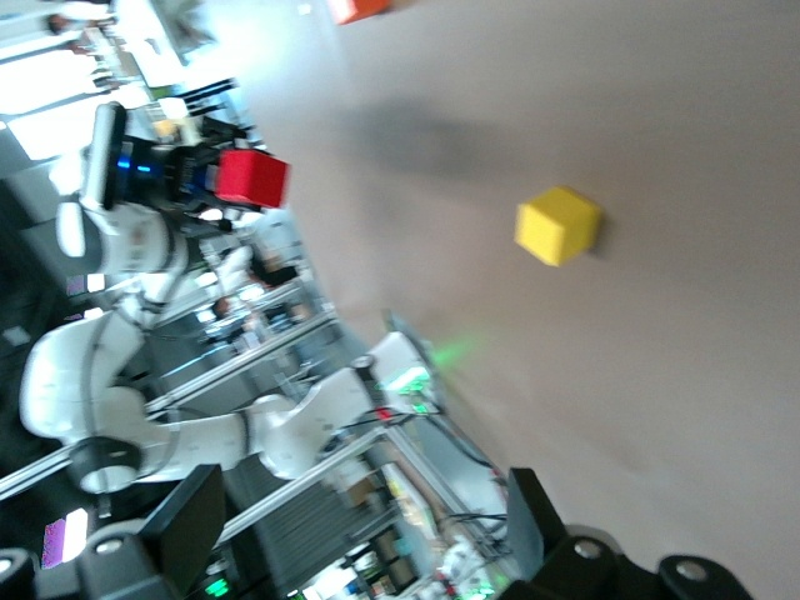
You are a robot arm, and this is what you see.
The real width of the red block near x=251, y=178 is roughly 7.1 cm.
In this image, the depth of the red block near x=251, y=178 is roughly 47.3 cm.
